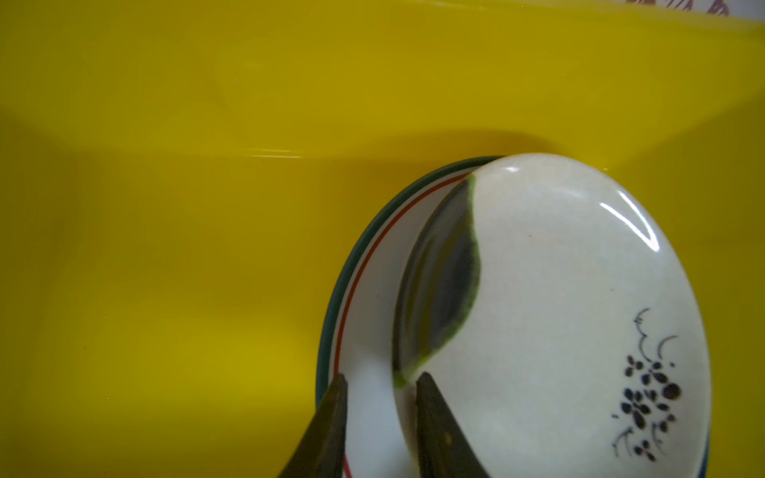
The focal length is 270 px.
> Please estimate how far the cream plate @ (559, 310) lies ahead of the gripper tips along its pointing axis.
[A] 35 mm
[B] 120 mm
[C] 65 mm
A
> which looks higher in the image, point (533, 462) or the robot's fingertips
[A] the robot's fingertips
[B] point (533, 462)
A
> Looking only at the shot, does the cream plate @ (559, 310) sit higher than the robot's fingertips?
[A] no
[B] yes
B
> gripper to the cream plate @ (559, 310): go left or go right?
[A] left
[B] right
B
